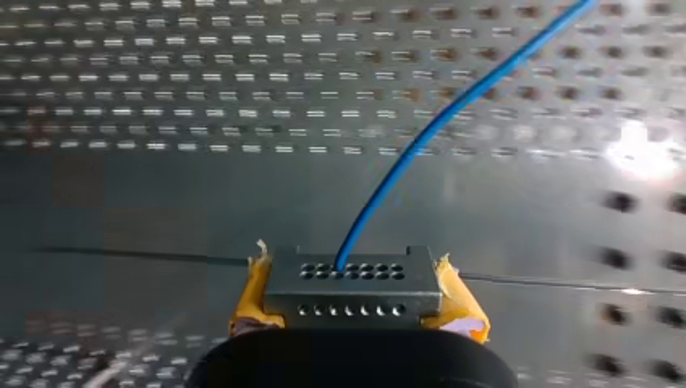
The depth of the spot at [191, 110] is 0.285 m.
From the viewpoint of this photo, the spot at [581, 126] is 0.248 m away.
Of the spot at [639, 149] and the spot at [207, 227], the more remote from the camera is the spot at [207, 227].
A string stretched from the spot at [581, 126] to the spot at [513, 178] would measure 0.041 m.
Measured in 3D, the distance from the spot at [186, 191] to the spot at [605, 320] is 0.248 m.
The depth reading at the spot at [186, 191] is 0.296 m.
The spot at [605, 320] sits 0.263 m from the camera.
